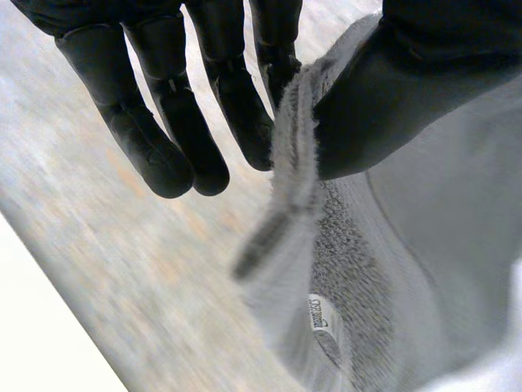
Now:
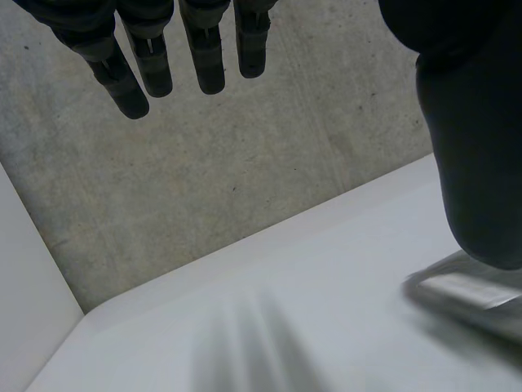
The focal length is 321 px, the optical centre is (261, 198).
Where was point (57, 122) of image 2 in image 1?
[165, 323]
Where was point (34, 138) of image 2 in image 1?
[148, 347]
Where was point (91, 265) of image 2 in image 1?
out of view
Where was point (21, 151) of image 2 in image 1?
[139, 364]
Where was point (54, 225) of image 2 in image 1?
out of view
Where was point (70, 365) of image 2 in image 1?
out of view
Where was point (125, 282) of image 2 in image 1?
out of view
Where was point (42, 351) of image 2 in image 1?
out of view
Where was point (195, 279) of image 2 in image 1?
out of view
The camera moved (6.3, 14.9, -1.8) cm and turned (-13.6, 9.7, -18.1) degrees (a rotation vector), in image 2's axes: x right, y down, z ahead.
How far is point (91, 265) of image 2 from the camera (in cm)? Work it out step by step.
Match in image 1: out of view, so can't triangulate
Estimated depth ≈ 60.6 cm
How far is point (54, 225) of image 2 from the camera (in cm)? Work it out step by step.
Match in image 1: out of view, so can't triangulate
Estimated depth ≈ 58.7 cm
